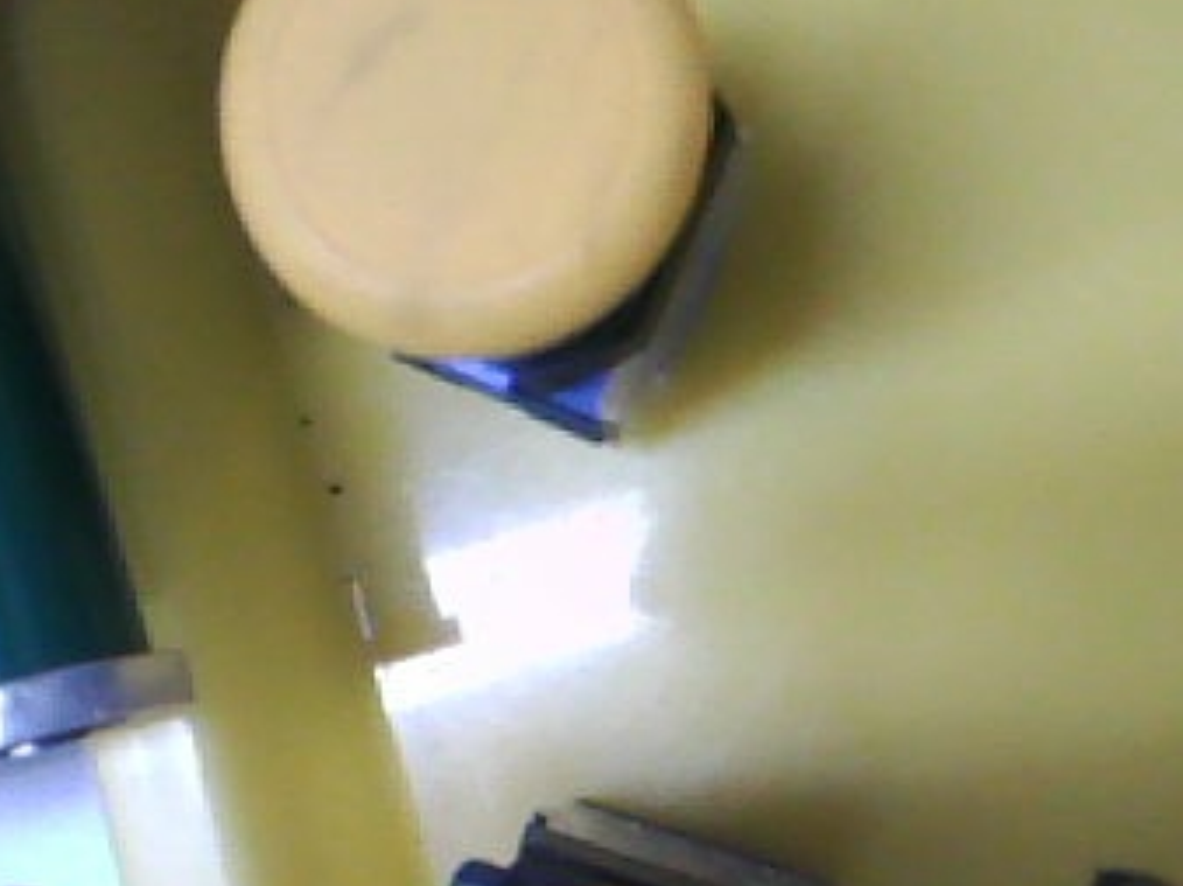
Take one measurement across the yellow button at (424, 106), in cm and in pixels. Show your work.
Real span ≈ 3.9 cm
Opposite edges: (222, 106), (708, 106)
Span in the image = 708 − 222 = 486 px
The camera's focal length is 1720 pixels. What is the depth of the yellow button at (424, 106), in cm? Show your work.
Depth = focal length × real span / span in the image = 1720 × 3.9 / 486 = 13.8 cm
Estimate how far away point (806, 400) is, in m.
0.207
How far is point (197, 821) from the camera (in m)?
0.183
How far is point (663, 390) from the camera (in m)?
0.208
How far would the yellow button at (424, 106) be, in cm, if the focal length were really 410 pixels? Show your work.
Depth = focal length × real span / span in the image = 410 × 3.9 / 486 = 3.3 cm
